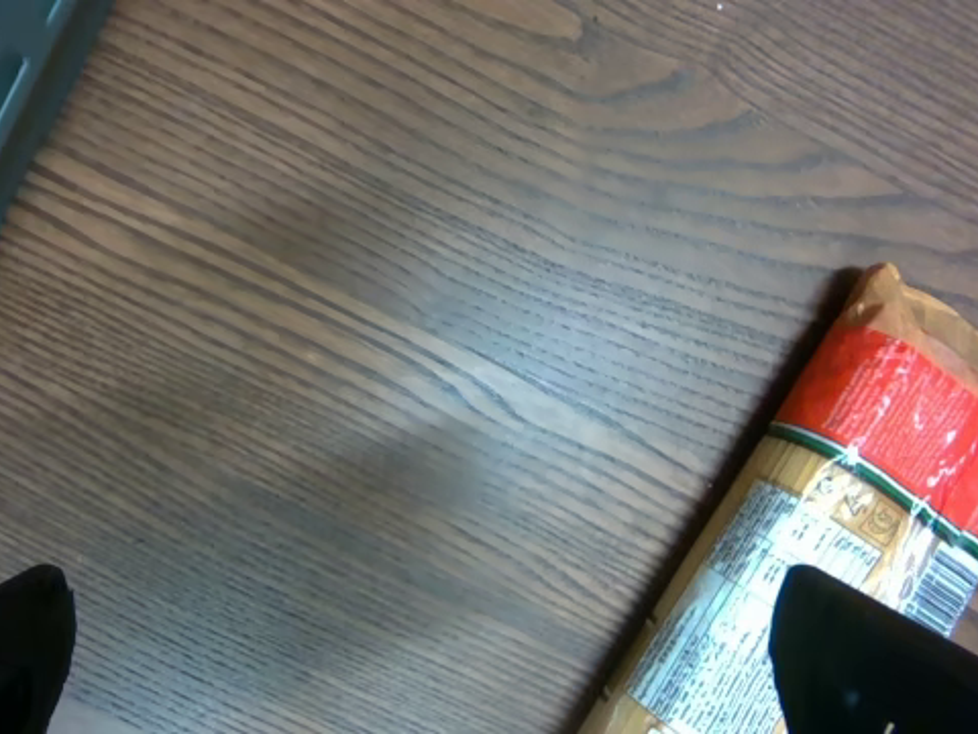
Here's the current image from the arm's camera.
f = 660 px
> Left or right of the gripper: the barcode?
Right
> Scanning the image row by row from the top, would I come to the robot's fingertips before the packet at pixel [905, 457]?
No
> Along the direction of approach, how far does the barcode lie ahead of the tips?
Roughly 3.3 in
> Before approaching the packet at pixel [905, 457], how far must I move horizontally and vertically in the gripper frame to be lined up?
6.1 in right / 1.7 in down
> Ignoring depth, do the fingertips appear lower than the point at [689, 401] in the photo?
Yes
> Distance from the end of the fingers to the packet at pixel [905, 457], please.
Roughly 7.4 in
